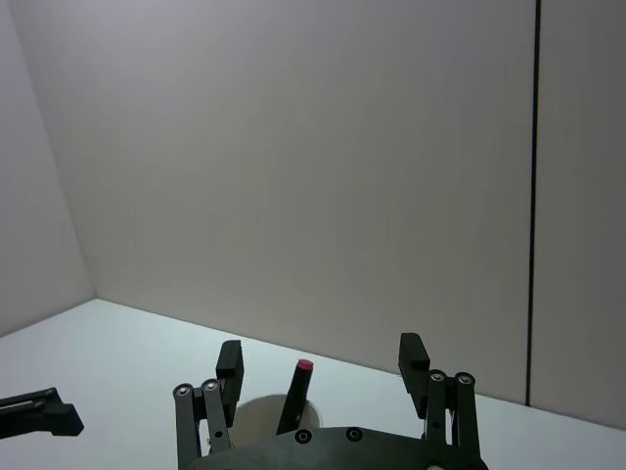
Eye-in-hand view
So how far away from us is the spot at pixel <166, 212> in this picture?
70.3 centimetres
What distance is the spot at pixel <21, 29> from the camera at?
75.4 centimetres
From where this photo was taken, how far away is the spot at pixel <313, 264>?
56.7 centimetres
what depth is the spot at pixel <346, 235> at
52.1 centimetres
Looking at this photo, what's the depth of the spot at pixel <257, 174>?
56.7 centimetres
